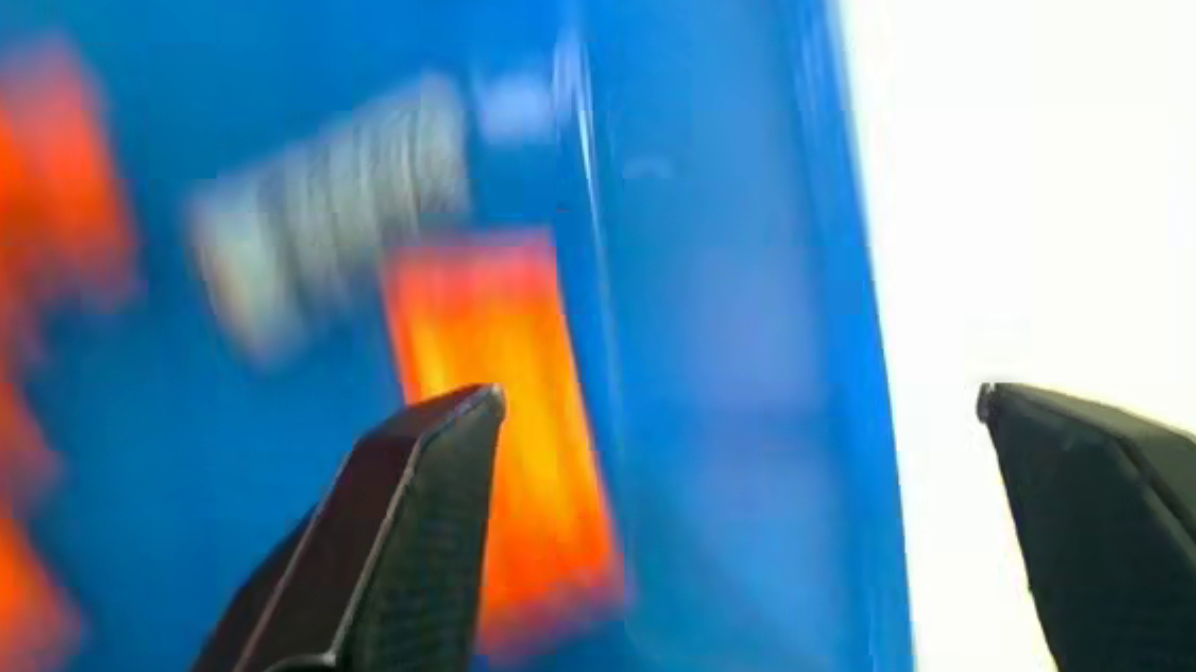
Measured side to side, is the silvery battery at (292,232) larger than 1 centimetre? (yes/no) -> Yes.
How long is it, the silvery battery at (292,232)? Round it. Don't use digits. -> Five centimetres.
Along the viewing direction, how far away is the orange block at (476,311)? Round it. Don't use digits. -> Fifteen centimetres.
